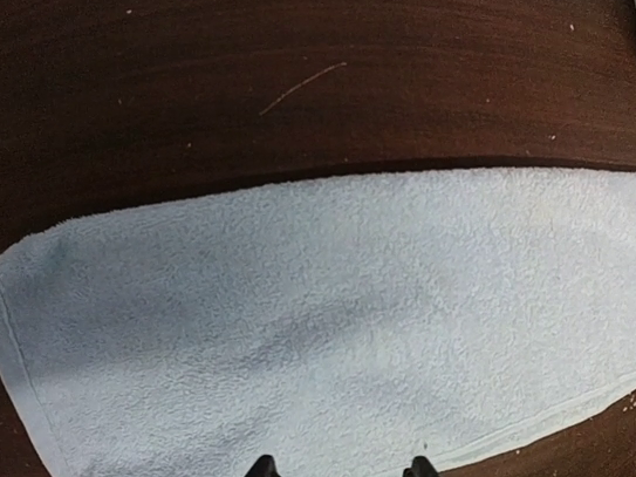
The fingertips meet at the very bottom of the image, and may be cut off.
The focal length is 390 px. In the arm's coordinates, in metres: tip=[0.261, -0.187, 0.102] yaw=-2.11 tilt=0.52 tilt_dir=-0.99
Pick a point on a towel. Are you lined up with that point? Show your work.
Towel: pixel (342, 326)
Spot straight below the gripper: (297, 390)
Error right in the picture: about 0.021 m
Error up in the picture: about 0.030 m
Picture right, in the arm's axes = (cos(yaw), sin(yaw)) = (cos(-2.11), sin(-2.11)) = (-0.513, -0.858)
Picture up, in the arm's axes = (-sin(yaw), cos(yaw)) = (0.858, -0.513)
Move = error right * picture right + error up * picture up = 0.021 * (-0.513, -0.858) + 0.030 * (0.858, -0.513) = (0.015, -0.033) m
Goal = tip + move = (0.261, -0.187) + (0.015, -0.033) = (0.276, -0.220) m
Length of the move = sqrt(0.015^2 + (-0.033)^2) = 0.036 m
Lined up (within 0.02 m)? 0.036 >= 0.02, so no
